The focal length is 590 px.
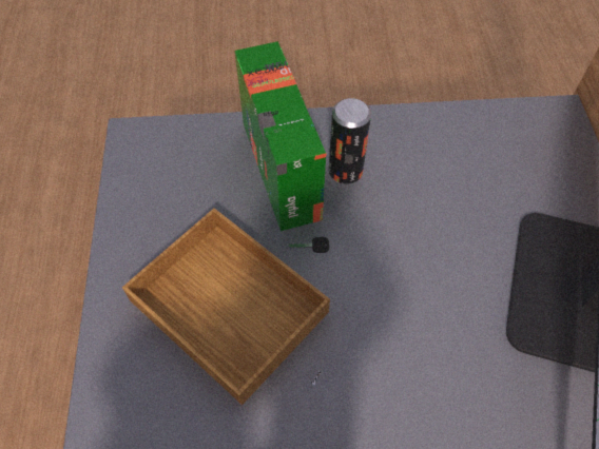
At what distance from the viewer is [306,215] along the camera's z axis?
2.739 feet

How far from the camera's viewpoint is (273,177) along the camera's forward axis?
30.48 inches

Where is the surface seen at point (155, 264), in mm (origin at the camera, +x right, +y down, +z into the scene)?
(-190, 52, 779)

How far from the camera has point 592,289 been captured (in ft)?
2.47

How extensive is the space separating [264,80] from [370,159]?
0.22m

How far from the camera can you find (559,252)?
818 mm

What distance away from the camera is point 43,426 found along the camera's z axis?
59.61 inches

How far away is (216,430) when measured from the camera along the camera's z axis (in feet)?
2.30

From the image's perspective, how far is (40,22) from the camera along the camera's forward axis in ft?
7.74

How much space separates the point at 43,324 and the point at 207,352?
1.10 metres

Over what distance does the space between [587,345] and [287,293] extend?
390mm

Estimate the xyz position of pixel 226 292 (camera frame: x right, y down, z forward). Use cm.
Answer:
(-9.9, 9.2, 79.4)

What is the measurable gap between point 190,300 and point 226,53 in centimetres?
166.2

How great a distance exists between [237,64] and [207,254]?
27.0cm

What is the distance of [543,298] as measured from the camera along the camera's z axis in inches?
30.72

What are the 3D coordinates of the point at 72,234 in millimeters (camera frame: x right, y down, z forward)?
(-702, 31, 1826)

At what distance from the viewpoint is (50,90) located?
7.083ft
